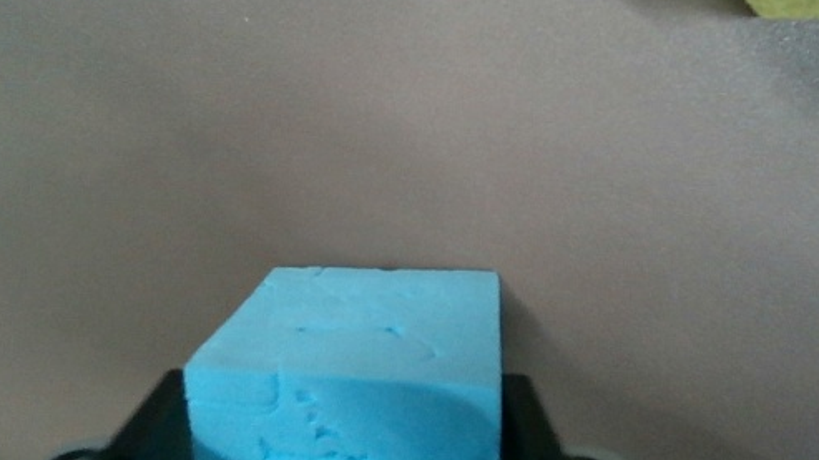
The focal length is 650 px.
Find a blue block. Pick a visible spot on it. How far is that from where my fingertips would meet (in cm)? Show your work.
Where the fingertips would meet: at (348, 418), depth ~ 16.4 cm
Blue block: at (344, 396), depth ~ 12.0 cm
Forward = object depth - fingertip depth = 12.0 - 16.4 = -4.4 cm
Right of the fingertips ~ 0.2 cm
Down from the fingertips ~ -2.1 cm
Total distance = sqrt(forward**2 + right**2 + down**2) = sqrt((-4.4)**2 + 0.2**2 + (-2.1)**2) = 4.9 cm
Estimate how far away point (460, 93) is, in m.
0.161
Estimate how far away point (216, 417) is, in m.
0.124
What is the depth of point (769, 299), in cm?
15.9
